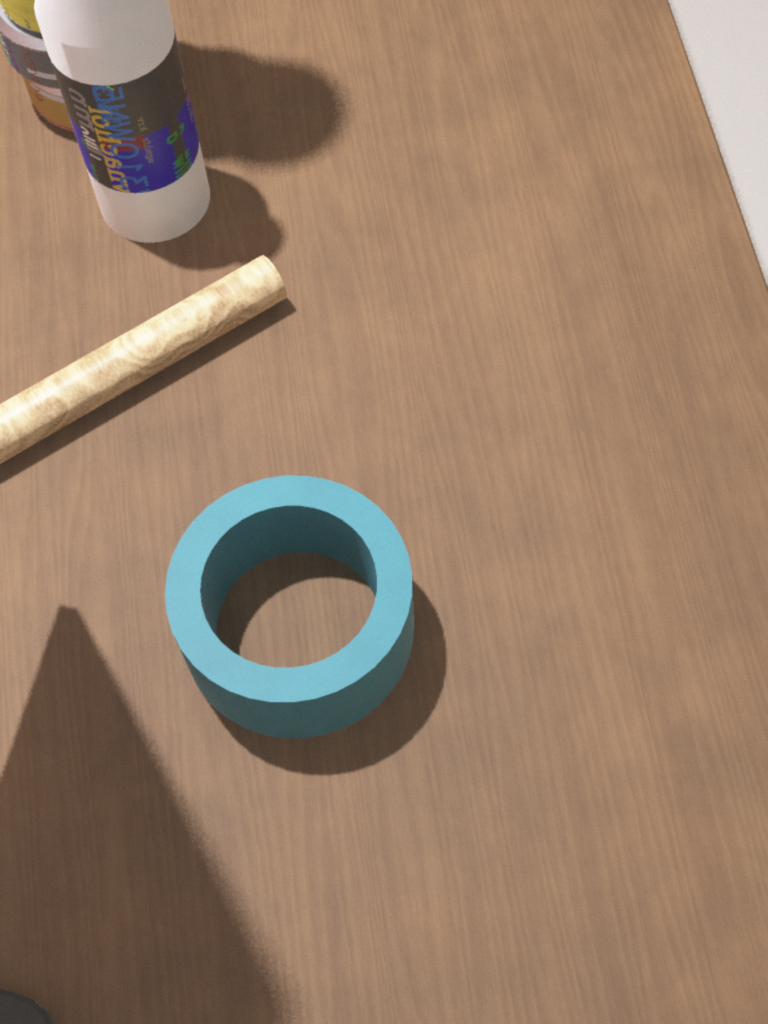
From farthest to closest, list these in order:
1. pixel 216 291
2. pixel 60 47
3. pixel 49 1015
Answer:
pixel 216 291 > pixel 60 47 > pixel 49 1015

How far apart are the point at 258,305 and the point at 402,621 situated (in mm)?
203

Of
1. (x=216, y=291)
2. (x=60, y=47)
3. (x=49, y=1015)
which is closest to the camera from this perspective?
(x=49, y=1015)

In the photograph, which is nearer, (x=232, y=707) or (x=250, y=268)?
(x=232, y=707)

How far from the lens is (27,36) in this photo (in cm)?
71.3

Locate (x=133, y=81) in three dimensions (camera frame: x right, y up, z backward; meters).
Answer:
(-0.115, 0.198, -0.637)

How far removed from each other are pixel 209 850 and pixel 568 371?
0.29 metres

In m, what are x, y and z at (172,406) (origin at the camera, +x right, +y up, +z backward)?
(-0.106, 0.053, -0.690)

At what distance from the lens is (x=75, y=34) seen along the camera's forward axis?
61.1cm

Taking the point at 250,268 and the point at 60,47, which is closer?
the point at 60,47

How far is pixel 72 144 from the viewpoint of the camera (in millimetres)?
770

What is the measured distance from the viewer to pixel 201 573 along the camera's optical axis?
59.5 cm

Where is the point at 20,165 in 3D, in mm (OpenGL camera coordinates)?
(-201, 192, -765)

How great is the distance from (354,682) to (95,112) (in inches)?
11.76

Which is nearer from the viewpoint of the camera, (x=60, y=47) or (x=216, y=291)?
(x=60, y=47)

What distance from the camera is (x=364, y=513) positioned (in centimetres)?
60.5

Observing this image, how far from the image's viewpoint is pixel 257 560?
0.65m

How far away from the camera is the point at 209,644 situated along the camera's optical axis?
22.82 inches

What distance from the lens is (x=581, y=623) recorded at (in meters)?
0.63

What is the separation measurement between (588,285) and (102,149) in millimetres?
254

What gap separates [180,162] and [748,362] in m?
0.30

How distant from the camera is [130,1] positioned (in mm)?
607

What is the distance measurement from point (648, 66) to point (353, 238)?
0.667 ft
